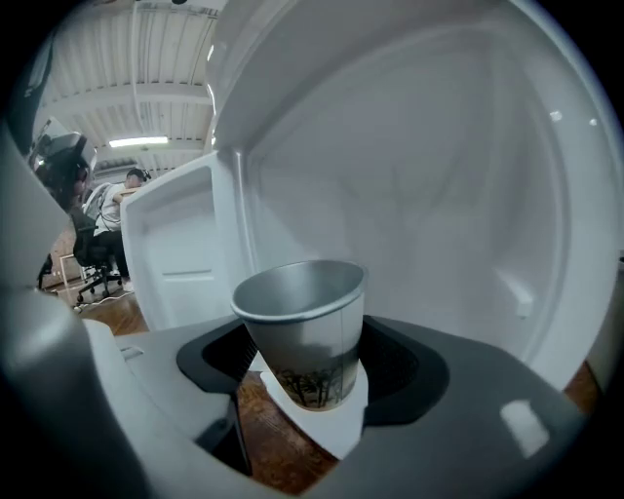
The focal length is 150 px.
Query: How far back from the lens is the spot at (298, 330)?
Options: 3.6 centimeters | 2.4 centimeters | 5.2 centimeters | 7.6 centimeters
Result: 5.2 centimeters
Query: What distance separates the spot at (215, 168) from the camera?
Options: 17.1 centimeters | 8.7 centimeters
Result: 17.1 centimeters
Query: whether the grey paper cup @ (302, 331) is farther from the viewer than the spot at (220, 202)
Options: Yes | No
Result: No
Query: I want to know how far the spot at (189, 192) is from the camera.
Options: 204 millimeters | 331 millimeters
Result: 204 millimeters
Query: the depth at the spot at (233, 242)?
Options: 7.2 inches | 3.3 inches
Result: 7.2 inches
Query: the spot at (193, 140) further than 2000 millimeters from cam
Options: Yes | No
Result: Yes
